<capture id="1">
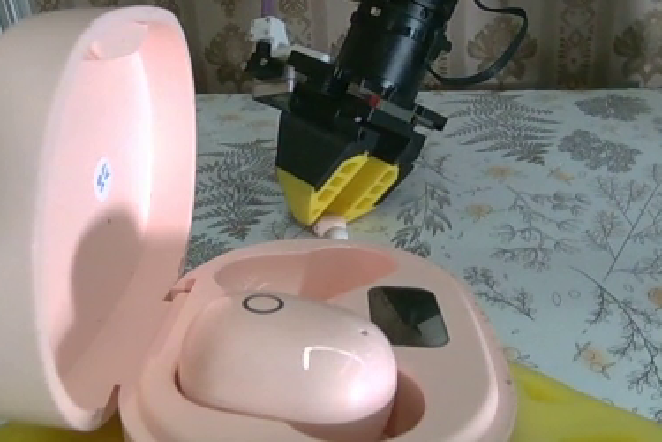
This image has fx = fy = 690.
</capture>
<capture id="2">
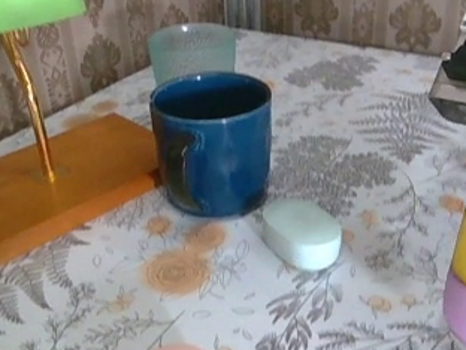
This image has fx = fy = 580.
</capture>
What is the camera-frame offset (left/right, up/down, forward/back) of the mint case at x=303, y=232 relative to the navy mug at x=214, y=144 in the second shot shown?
0.057 metres to the right, 0.057 metres down, 0.023 metres back
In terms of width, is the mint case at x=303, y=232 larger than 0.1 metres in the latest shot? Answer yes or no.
No
